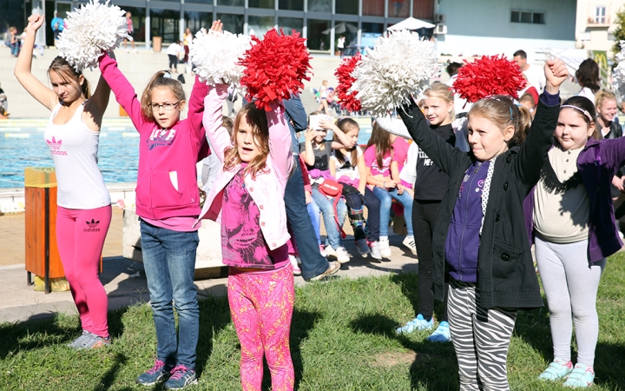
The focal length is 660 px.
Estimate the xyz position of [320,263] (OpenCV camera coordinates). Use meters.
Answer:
(0.08, 0.68, 6.56)

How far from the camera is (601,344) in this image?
17.2 ft

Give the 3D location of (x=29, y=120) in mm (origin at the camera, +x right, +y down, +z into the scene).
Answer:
(-10227, -2709, 23891)

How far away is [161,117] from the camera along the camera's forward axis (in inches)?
165

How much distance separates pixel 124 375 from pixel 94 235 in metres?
1.06

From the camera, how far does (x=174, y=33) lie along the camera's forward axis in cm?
3853

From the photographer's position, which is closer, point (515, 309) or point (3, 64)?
point (515, 309)

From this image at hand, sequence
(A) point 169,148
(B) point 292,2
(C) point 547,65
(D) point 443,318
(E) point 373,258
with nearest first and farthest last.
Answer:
(C) point 547,65 < (A) point 169,148 < (D) point 443,318 < (E) point 373,258 < (B) point 292,2

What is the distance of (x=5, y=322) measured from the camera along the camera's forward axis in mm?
5141

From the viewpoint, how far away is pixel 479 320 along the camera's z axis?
3.48m

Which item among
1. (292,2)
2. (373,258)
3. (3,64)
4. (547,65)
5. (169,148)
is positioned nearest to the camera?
(547,65)

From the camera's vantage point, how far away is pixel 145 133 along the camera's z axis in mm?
4293

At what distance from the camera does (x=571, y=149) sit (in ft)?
14.5

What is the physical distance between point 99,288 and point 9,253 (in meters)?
3.40

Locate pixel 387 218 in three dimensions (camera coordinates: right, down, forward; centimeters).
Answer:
(93, 28, 819)

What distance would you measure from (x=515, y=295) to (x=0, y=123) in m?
23.1

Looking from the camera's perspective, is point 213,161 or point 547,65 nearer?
point 547,65

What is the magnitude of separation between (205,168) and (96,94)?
1.76 m

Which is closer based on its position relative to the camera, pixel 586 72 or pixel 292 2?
pixel 586 72

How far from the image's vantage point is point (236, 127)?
3.67 m

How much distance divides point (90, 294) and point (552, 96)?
3.51 m

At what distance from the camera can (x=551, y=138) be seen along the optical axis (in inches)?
123

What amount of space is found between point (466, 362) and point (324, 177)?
466cm
